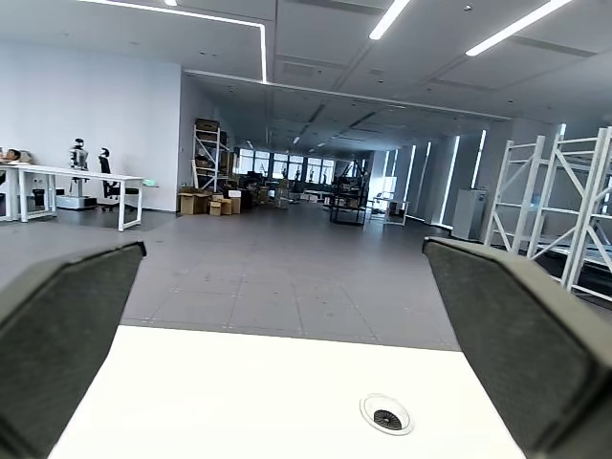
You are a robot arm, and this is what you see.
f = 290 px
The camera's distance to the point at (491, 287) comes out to 6.6cm.
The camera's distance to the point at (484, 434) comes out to 32.8cm.
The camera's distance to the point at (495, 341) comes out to 6.4cm.
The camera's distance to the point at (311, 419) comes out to 31.2cm.
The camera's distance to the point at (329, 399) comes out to 34.4cm.
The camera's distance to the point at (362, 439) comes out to 29.7cm.
